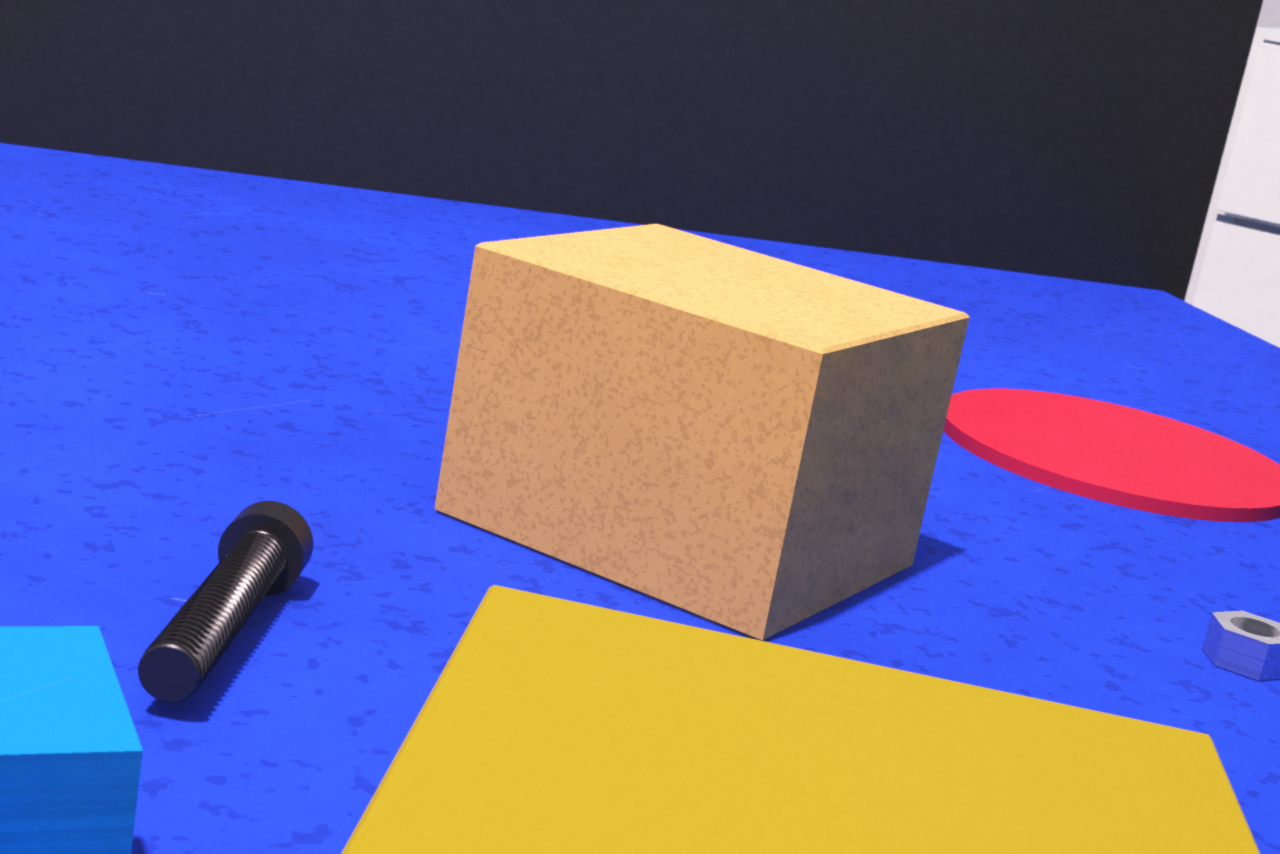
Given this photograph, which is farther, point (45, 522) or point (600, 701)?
point (45, 522)

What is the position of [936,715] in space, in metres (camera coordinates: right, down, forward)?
(0.041, 0.040, 0.266)

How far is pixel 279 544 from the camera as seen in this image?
339mm

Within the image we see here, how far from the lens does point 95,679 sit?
22.6 cm

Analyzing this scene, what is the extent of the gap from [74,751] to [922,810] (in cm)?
10.2

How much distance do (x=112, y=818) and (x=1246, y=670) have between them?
25.8 cm

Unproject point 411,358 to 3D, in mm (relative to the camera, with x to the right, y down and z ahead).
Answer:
(-62, -19, 516)

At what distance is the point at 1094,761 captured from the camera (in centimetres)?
26.0

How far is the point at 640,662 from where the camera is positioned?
26.5 cm

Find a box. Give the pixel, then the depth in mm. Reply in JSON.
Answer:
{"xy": [697, 419], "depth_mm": 364}

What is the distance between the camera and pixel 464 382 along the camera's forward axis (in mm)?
393

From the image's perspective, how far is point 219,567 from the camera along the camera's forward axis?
1.054 feet

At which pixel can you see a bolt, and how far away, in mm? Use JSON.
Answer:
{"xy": [227, 597], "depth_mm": 311}

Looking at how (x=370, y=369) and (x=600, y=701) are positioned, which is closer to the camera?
(x=600, y=701)

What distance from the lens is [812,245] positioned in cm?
79.9

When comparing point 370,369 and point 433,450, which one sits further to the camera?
point 370,369

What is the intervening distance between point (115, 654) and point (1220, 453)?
358 mm

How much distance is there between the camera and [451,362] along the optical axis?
0.520 meters

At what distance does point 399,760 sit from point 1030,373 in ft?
1.460
